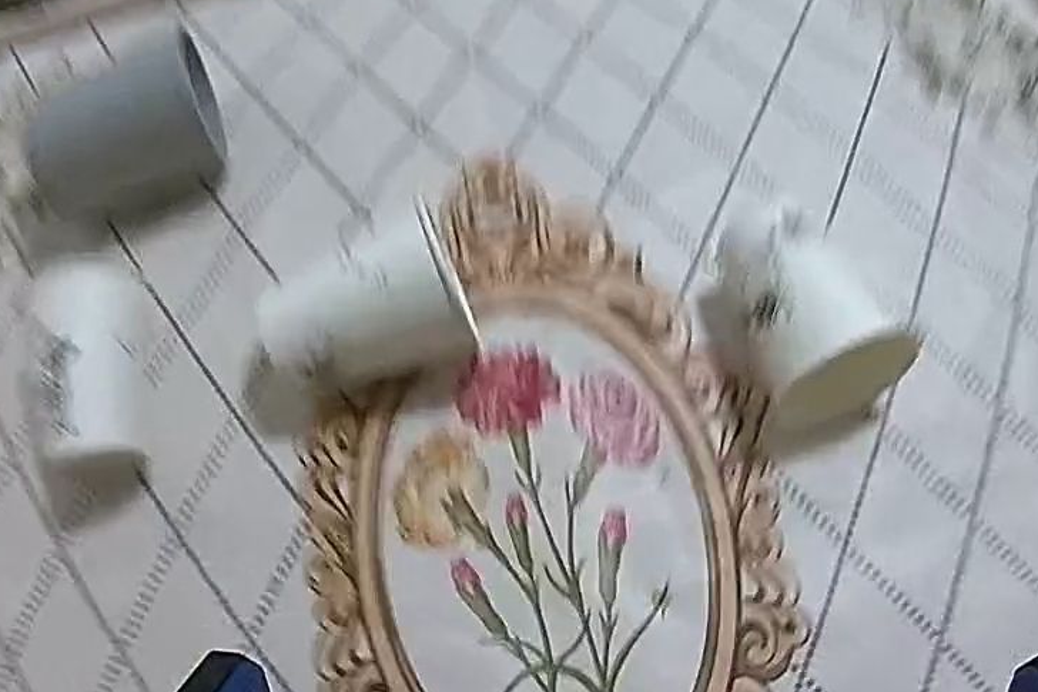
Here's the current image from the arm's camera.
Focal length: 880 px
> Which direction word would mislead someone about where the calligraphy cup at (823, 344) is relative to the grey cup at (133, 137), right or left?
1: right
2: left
2
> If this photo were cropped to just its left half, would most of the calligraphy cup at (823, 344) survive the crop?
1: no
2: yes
1
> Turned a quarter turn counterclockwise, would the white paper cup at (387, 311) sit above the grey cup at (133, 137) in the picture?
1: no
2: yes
2
